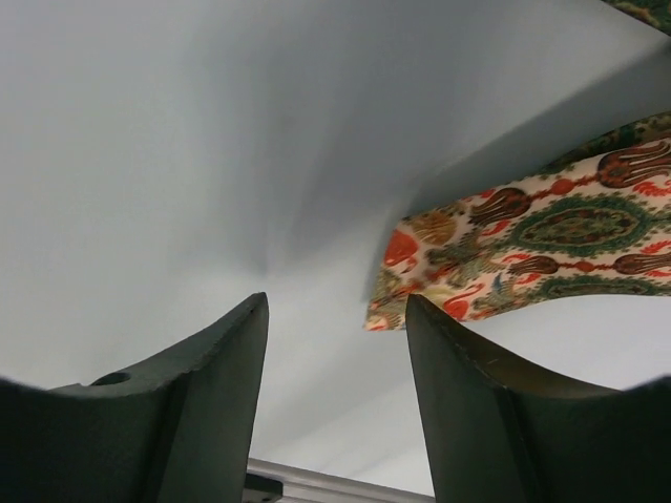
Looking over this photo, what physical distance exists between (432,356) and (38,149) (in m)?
0.14

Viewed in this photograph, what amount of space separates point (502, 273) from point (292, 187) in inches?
3.38

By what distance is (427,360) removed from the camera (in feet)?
0.38

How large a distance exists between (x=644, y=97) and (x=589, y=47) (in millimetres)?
28

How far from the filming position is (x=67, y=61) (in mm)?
111

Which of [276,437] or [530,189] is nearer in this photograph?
[530,189]

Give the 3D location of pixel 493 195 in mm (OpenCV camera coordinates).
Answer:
(53, -19, 138)

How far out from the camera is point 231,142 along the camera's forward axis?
0.13m

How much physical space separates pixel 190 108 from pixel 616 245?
0.15 meters

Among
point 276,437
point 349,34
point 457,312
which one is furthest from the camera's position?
point 276,437

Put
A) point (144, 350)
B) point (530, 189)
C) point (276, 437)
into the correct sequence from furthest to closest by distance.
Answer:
point (276, 437) → point (144, 350) → point (530, 189)

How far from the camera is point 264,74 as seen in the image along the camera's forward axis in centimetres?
11.7

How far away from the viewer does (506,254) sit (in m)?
0.15

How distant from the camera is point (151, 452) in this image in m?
0.06

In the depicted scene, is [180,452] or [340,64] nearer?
[180,452]

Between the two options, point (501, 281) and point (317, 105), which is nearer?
point (317, 105)

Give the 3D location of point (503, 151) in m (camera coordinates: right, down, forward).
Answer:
(0.057, -0.034, 0.139)

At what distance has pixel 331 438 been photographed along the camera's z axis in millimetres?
290

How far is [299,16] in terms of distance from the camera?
10.7 centimetres

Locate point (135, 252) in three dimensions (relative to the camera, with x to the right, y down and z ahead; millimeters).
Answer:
(-79, 0, 160)

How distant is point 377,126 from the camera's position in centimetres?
13.0

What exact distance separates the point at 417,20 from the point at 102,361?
0.21 m
